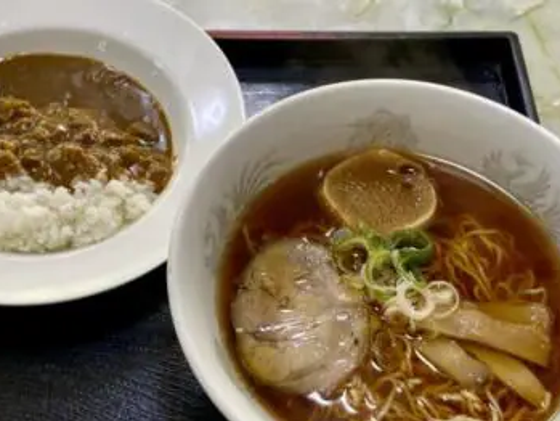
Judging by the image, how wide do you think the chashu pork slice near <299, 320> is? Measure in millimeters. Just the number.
55
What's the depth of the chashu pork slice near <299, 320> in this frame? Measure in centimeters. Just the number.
61.4
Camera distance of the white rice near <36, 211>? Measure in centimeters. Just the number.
71.0
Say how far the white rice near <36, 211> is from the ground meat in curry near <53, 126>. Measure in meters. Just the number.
0.065
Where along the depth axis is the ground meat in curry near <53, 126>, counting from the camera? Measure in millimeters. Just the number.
757
